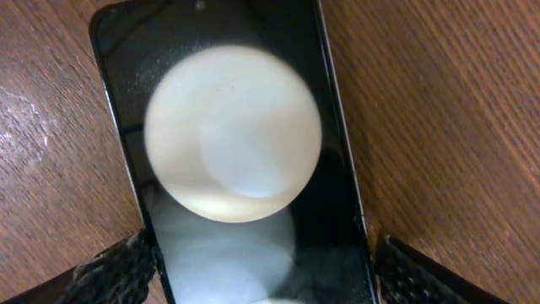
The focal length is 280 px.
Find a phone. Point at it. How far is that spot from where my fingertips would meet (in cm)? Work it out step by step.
Where the fingertips would meet: at (267, 249), depth: about 9.5 cm
Phone: at (289, 257), depth: about 8.6 cm
Ahead = object depth - fingertip depth = 8.6 - 9.5 = -0.9 cm
Right of the fingertips: about 0.7 cm
Down from the fingertips: about -0.1 cm
Straight-line distance = sqrt(ahead^2 + right^2 + down^2) = sqrt((-0.9)^2 + 0.7^2 + (-0.1)^2) = 1.1 cm
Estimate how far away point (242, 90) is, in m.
0.077
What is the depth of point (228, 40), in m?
0.076
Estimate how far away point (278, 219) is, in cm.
8.4
